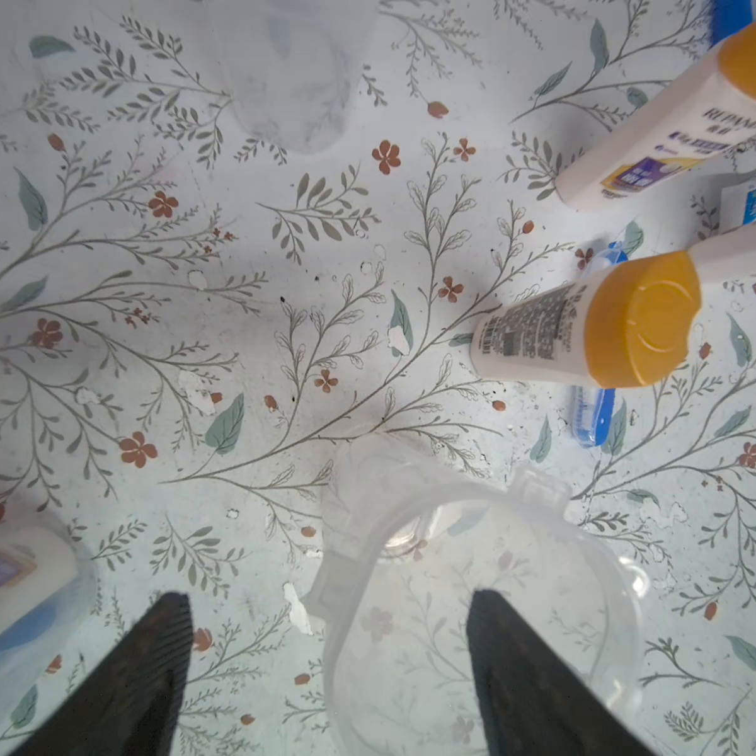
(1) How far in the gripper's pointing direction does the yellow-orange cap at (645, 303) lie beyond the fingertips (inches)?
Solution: 2.5 inches.
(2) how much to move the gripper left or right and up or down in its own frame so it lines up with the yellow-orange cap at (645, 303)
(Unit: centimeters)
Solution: 9.5 centimeters to the right, then 4.7 centimeters up.
